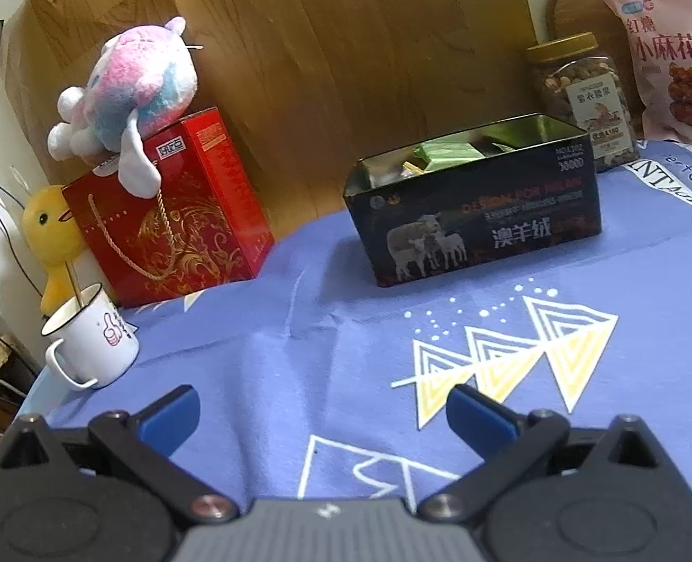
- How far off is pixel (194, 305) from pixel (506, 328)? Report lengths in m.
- 0.323 m
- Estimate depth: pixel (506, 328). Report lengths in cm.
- 23.0 cm
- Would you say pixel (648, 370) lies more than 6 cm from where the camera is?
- yes
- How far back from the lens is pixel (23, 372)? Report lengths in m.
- 0.524 m
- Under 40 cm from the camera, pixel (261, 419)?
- yes
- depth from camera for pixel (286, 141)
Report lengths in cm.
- 47.0 cm
